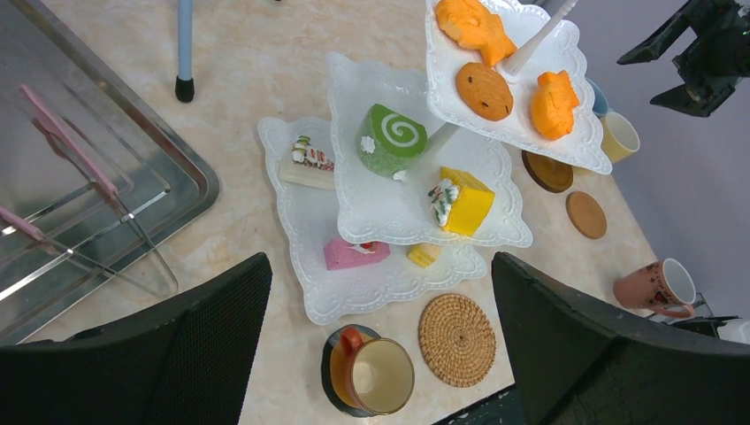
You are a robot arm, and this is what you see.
1. If depth is the z coordinate along the optical axis, pointing away from the lens, is the depth of the pink mug higher than that of the yellow cake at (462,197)? Return JSON.
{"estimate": "yes"}
2. The arm must reach the pink mug, starting from the yellow cake; which direction across the image is that, right or left? Return JSON.
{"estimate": "right"}
3. Would an on-camera flash light the pink mug more strongly than the yellow cake? Return JSON.
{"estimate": "no"}
4. From the camera's view, to catch the pink mug before it topples sideways into the yellow cake, put the support on its left or right side? Return JSON.
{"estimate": "left"}
